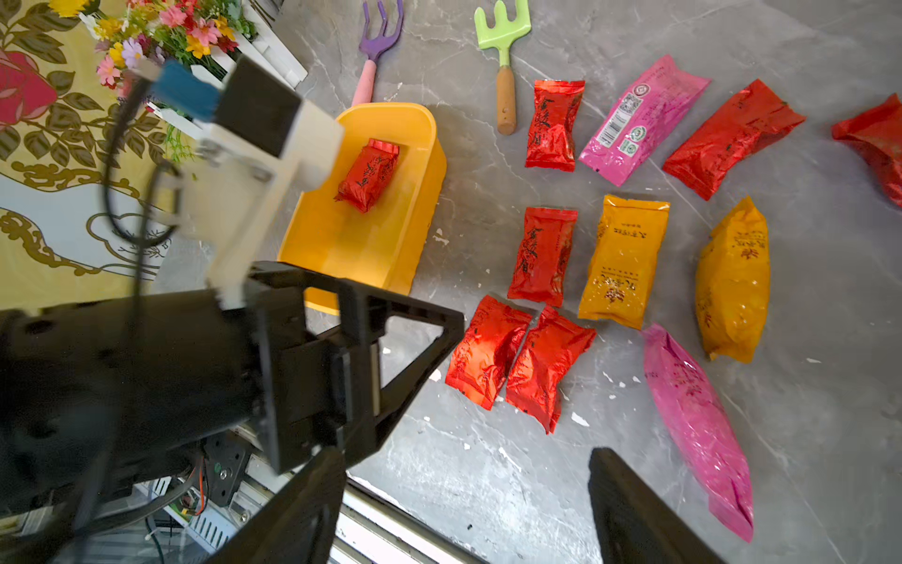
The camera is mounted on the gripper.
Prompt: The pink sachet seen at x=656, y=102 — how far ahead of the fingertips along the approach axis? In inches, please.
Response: About 11.2 in.

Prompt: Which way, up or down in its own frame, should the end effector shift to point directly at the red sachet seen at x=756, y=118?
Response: Up.

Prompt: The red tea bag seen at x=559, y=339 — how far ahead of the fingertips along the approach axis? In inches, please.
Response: About 6.8 in.

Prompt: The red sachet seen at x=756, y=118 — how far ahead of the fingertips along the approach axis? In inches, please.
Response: About 9.7 in.

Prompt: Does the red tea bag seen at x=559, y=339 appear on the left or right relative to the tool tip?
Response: Right.

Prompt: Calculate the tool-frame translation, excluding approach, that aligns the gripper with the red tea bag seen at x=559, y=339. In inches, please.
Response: Right by 3.5 in, then down by 3.2 in.

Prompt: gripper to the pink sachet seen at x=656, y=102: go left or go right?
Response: Right.

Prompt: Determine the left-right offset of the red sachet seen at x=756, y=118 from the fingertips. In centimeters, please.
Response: Right by 25.7 cm.

